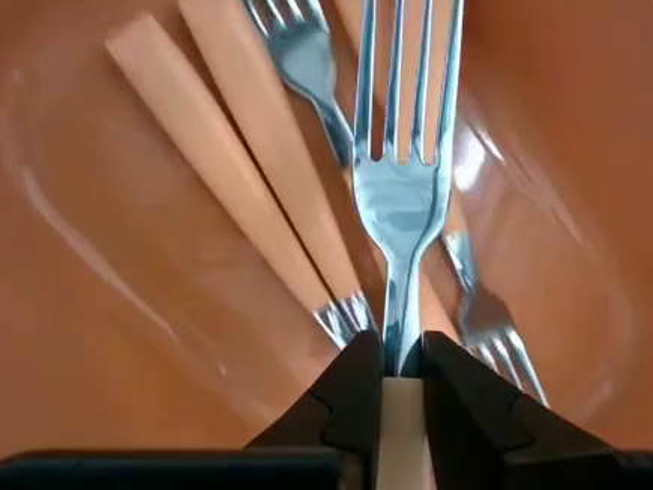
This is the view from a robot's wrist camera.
Is the orange handle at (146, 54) lost if only the right half of the frame is kept?
yes
To drop the orange handle out of the shot soonest, which way should the camera pan, right or left?
right
